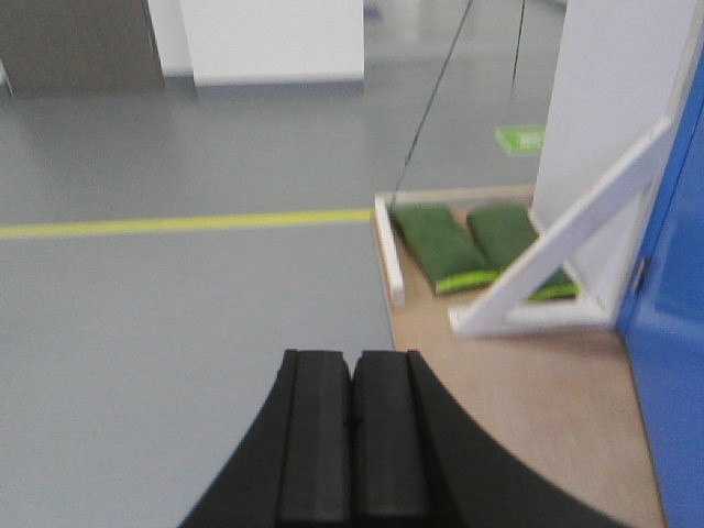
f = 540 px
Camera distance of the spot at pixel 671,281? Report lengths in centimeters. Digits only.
109
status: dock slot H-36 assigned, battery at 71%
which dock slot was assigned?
slot H-36
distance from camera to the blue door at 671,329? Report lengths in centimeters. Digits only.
107
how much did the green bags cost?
can't tell from the photo
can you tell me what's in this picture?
a dark gripper points toward a grey floor with a yellow line, next to a wooden base with two green bags, a white diagonal brace and a blue panel on the right.
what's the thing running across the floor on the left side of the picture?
it's a yellow line on the grey floor.
